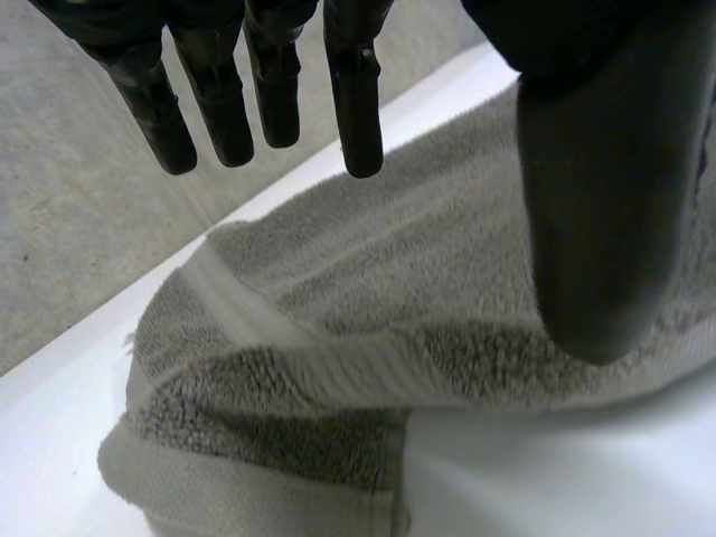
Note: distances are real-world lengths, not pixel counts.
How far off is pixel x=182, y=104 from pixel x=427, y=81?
458 millimetres.
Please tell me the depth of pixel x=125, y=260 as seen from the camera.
599 millimetres.
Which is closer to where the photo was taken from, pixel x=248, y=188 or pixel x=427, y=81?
Pixel x=248, y=188.
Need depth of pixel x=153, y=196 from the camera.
610 millimetres.
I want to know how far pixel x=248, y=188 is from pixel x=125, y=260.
207 millimetres.
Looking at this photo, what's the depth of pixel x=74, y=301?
569 millimetres.
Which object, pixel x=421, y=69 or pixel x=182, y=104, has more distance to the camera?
Pixel x=421, y=69.
